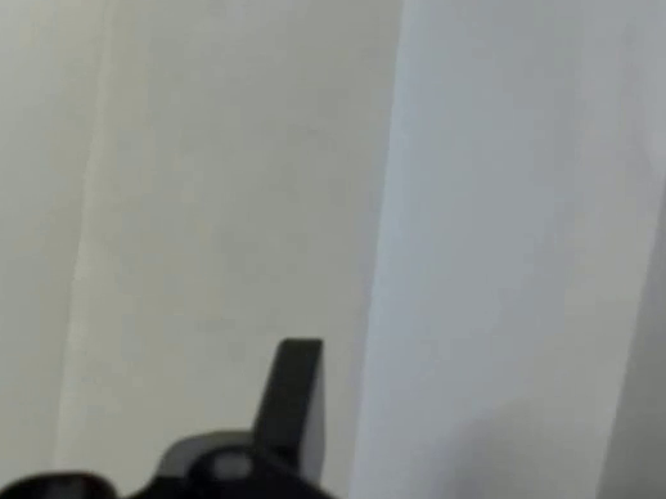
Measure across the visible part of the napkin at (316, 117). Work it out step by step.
Physical size ~ 14.1 cm
Edge pixels: (105, 67), (662, 199)
Apparent size = sqrt((662 - 105)**2 + (199 - 67)**2) = 572 px
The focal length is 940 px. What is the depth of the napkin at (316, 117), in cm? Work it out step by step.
Distance = focal length * physical size / apparent size = 940 * 14.1 / 572 = 23.2 cm
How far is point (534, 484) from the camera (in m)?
0.213
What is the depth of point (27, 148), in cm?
24.6
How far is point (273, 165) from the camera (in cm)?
22.8
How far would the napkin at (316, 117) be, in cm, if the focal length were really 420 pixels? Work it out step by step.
Distance = focal length * physical size / apparent size = 420 * 14.1 / 572 = 10.4 cm
